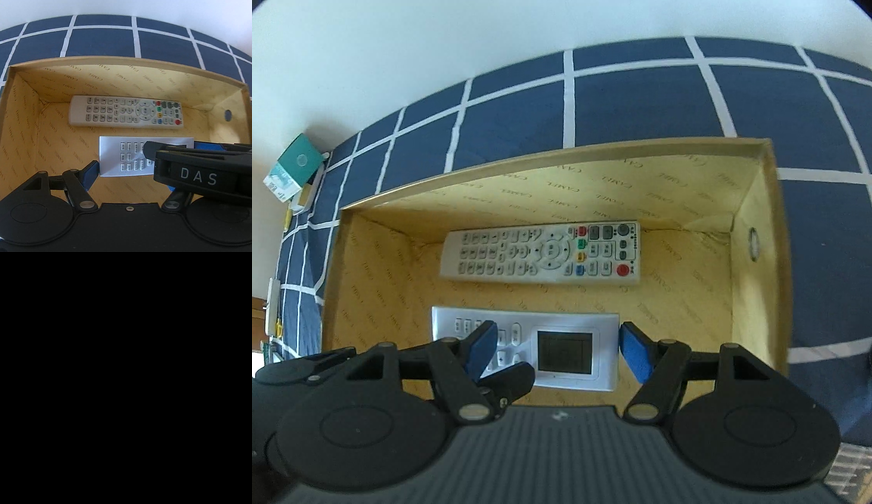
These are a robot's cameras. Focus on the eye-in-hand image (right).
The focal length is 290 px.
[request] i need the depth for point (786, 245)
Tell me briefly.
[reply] 85 millimeters.
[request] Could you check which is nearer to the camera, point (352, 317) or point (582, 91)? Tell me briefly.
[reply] It looks like point (352, 317) is nearer.
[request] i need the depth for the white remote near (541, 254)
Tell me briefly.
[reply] The white remote near (541, 254) sits about 216 millimeters away.
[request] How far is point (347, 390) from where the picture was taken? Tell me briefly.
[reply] The depth is 53 millimeters.
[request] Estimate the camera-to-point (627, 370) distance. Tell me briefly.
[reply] Depth: 191 millimeters.
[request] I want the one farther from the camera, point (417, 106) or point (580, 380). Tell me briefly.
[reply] The more distant is point (417, 106).
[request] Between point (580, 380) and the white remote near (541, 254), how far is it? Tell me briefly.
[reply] Just about 109 millimeters.
